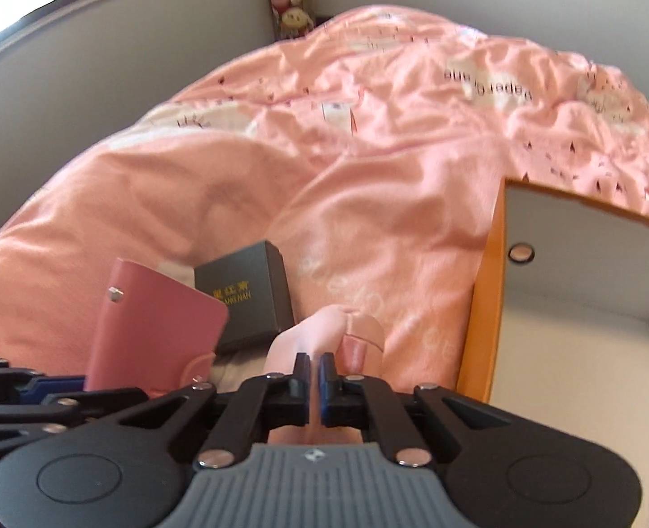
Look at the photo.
<question>distance from the spot at (x=396, y=184) to the pale pink pouch at (x=322, y=334) (mm)? Use a full sentence.</question>
<answer>distance from the spot at (x=396, y=184) to the pale pink pouch at (x=322, y=334) is roughly 204 millimetres</answer>
<question>Tell me the distance from the camera to the pale pink pouch at (x=322, y=334). (in mm) Use a full sentence.</question>
<answer>From where the picture was taken, the pale pink pouch at (x=322, y=334) is about 142 millimetres away.</answer>
<question>I'd like to know which is nearer the camera: the spot at (x=456, y=357) or the spot at (x=210, y=38). Use a full sentence.</question>
<answer>In the comparison between the spot at (x=456, y=357) and the spot at (x=210, y=38), the closer to the camera is the spot at (x=456, y=357).</answer>
<question>What's the depth of the spot at (x=144, y=29) in this frame (mm)? Use a full sentence.</question>
<answer>From where the picture was taken, the spot at (x=144, y=29) is about 1034 millimetres away.</answer>
<question>As seen in the photo, which lies farther from the camera: the spot at (x=396, y=184) or the spot at (x=139, y=301)? Use a full sentence.</question>
<answer>Between the spot at (x=396, y=184) and the spot at (x=139, y=301), the one lying at greater depth is the spot at (x=396, y=184).</answer>
